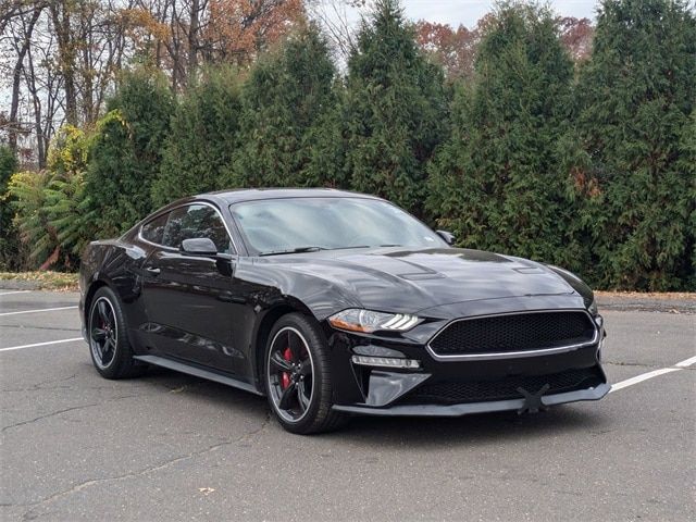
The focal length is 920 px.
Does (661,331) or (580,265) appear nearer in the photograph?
(661,331)

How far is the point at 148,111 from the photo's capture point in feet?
65.4

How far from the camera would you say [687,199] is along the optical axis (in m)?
12.9

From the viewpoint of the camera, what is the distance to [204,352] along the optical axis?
6.49 m

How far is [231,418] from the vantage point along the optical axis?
6.16 metres

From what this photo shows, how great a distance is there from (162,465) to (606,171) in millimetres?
10274

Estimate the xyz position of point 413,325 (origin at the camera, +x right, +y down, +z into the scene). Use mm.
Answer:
(365, 359, 5113)

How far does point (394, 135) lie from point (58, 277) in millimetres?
7719

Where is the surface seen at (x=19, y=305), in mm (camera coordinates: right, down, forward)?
(-5150, 690, 14438)

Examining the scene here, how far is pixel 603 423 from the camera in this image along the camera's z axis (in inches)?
224

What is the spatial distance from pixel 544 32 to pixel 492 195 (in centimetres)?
272

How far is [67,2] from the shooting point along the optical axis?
32.4 metres

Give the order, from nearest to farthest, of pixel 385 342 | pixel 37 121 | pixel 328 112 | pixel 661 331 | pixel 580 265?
pixel 385 342, pixel 661 331, pixel 580 265, pixel 328 112, pixel 37 121

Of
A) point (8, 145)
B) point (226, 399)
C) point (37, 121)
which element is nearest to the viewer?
point (226, 399)

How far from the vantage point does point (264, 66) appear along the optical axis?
56.5ft

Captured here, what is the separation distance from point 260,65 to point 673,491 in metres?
14.1

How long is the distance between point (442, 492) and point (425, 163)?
38.4 ft

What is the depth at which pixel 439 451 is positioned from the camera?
5137mm

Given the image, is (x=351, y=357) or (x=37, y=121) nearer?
(x=351, y=357)

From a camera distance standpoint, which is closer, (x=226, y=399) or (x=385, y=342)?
(x=385, y=342)

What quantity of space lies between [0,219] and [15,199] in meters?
0.66

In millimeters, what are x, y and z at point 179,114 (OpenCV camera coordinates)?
(-3445, -2999, 18906)

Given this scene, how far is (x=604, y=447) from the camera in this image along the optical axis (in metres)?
5.15
